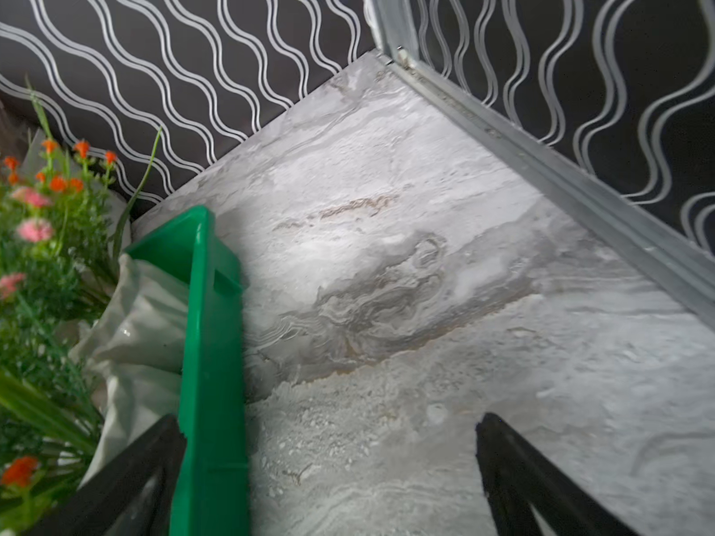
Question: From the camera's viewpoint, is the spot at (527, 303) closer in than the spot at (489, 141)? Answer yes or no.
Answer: Yes

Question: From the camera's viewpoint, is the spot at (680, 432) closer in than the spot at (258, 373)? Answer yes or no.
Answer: Yes

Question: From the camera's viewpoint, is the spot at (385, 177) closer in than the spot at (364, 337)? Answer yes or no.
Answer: No

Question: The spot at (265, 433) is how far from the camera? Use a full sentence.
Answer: The depth of the spot at (265, 433) is 7.8 in.

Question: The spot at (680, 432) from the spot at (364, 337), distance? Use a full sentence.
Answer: The segment joining the spot at (680, 432) and the spot at (364, 337) has a length of 5.9 in.

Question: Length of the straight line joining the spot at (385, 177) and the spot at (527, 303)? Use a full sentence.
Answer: The direct distance between the spot at (385, 177) and the spot at (527, 303) works out to 5.8 in.

